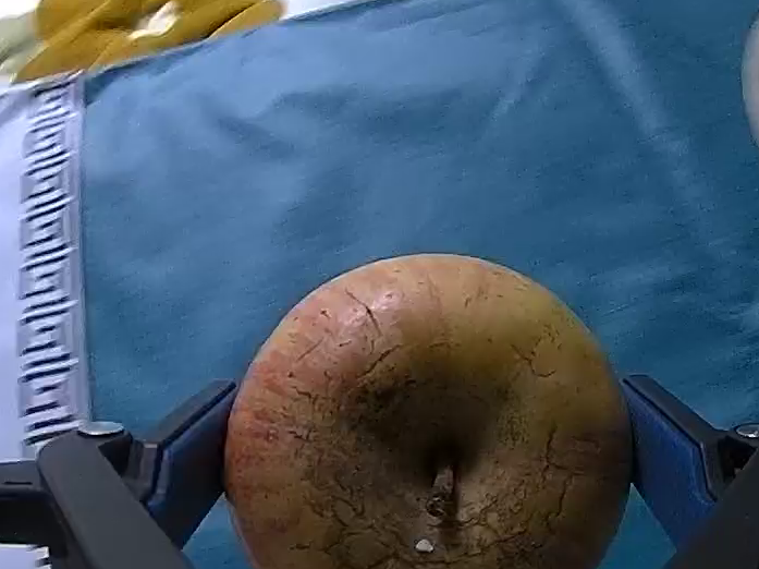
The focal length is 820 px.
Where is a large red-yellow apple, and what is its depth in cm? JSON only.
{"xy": [429, 435], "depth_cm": 12.0}
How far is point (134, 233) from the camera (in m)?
0.306
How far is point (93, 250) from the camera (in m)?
0.302
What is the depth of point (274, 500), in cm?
11.5
